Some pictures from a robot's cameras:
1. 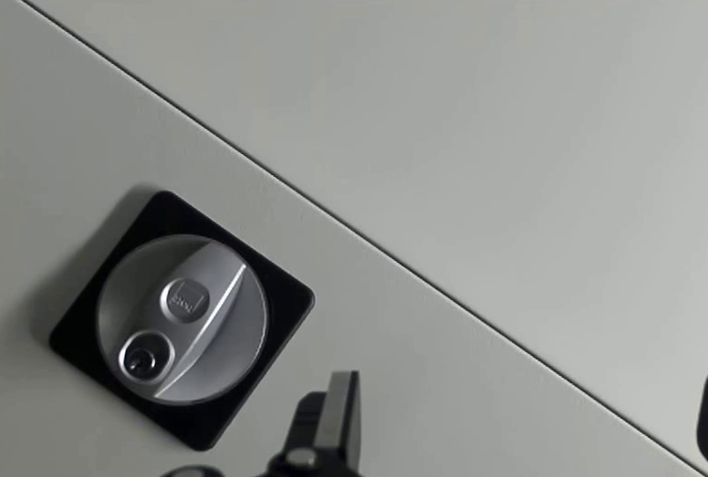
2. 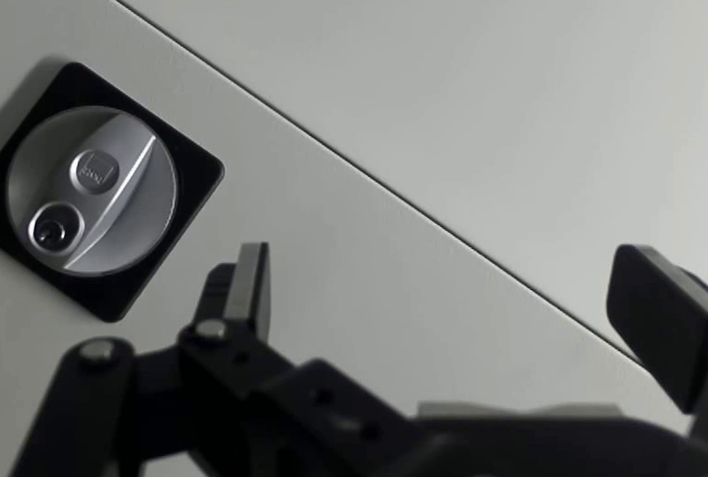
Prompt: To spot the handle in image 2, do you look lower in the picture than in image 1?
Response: no

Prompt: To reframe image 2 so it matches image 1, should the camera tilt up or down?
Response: up

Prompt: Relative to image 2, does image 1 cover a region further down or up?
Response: up

